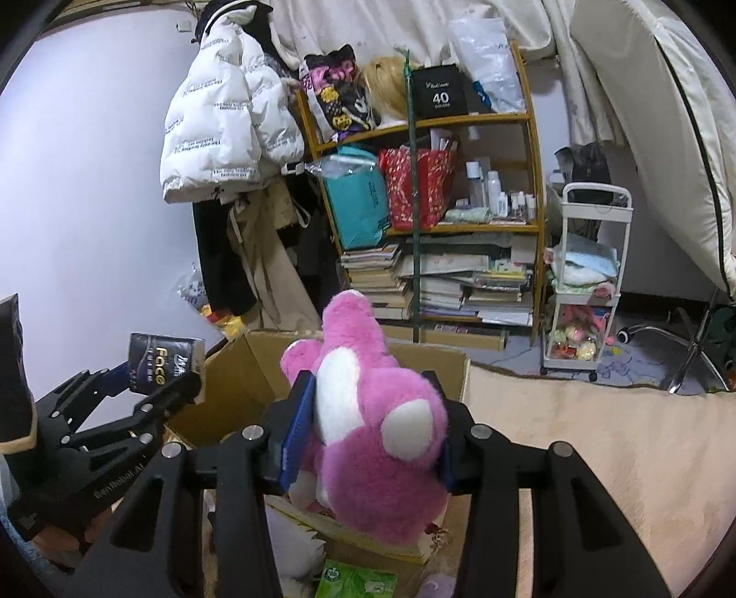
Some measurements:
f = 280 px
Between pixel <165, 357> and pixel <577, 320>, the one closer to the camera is pixel <165, 357>.
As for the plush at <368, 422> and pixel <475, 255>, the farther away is pixel <475, 255>.
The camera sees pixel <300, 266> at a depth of 1070 mm.
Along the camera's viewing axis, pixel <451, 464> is 66 mm out.
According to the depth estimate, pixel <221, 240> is 879 mm from the camera.
